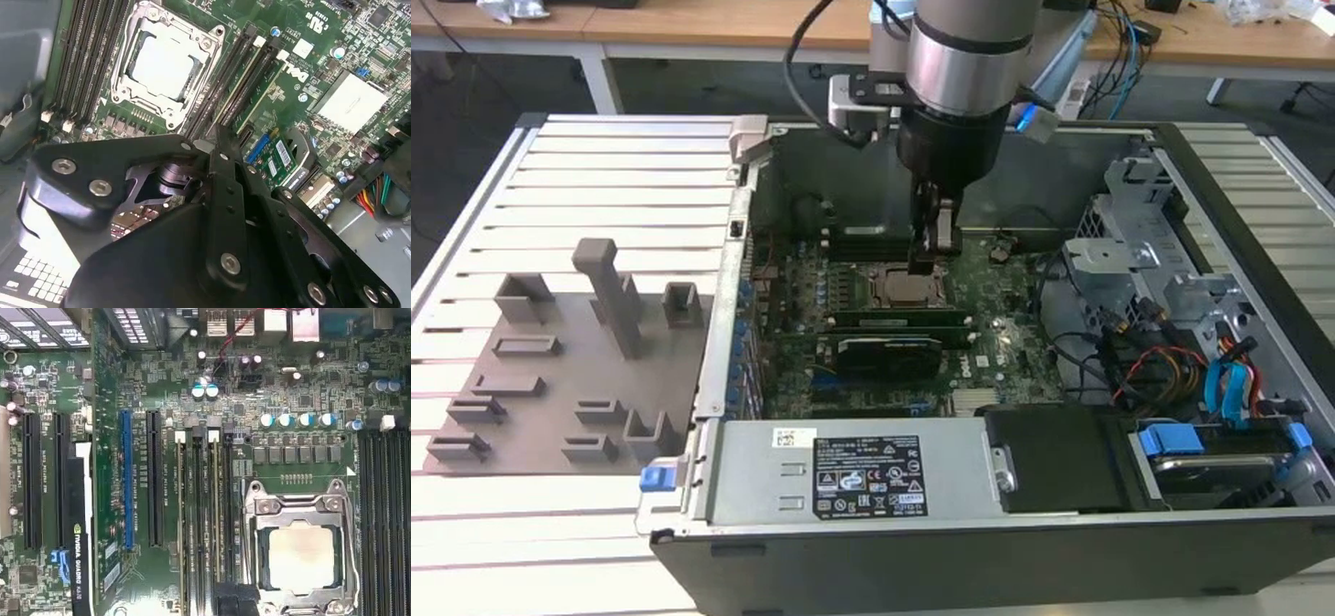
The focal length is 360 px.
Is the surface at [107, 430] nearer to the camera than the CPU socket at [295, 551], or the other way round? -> the surface at [107, 430]
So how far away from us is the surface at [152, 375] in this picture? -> 248mm
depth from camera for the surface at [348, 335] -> 250mm
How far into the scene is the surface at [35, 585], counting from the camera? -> 244mm
